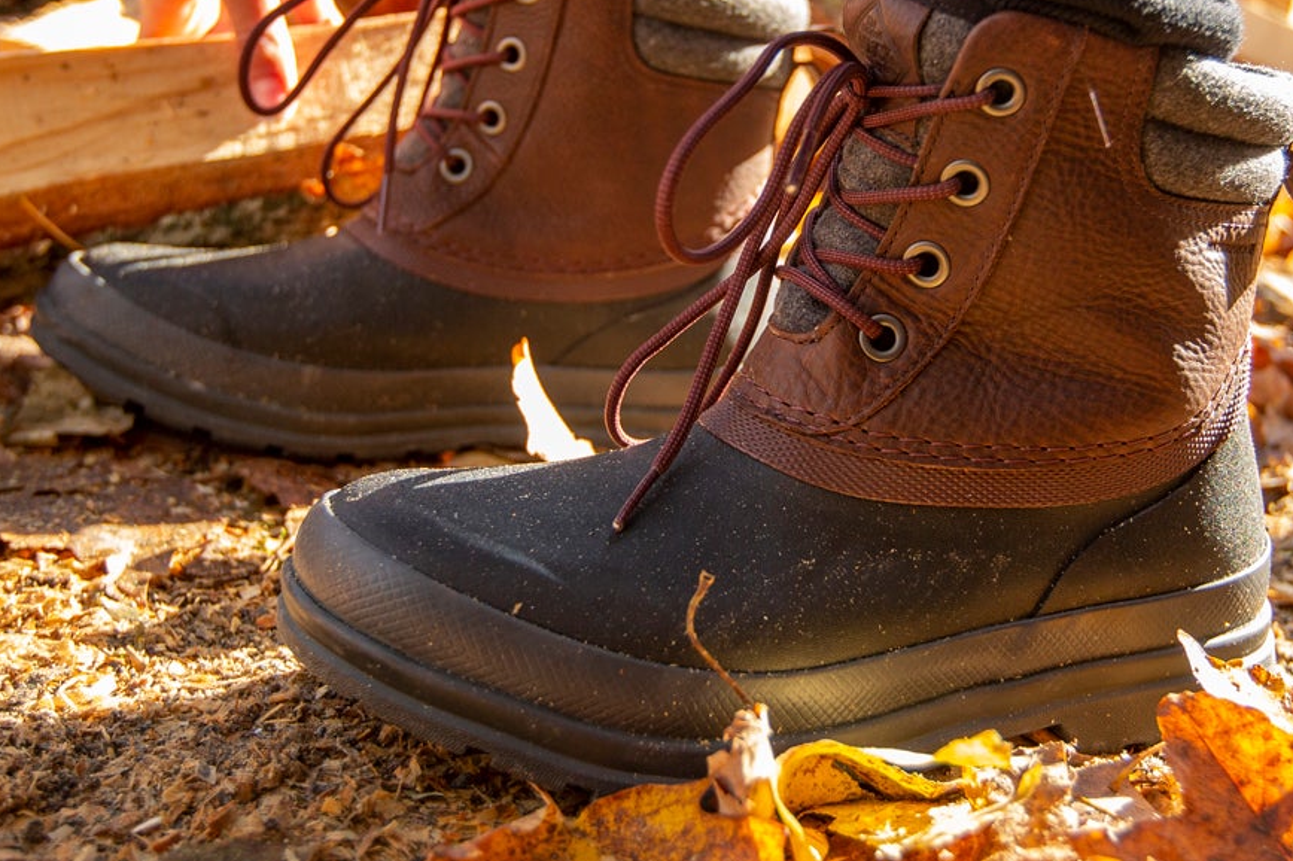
Along whichever side is longest, how long is the black rubber boot sole @ [690, 712]?
(A) 4 in (B) 6 in (C) 10 in
Answer: (C) 10 in
the depth at the black rubber boot sole @ [690, 712]?
(A) 36 in (B) 17 in
Answer: (B) 17 in
I'd like the distance from the camera to the brown leather boot @ [884, 434].
(A) 11 in (B) 18 in
Answer: (B) 18 in
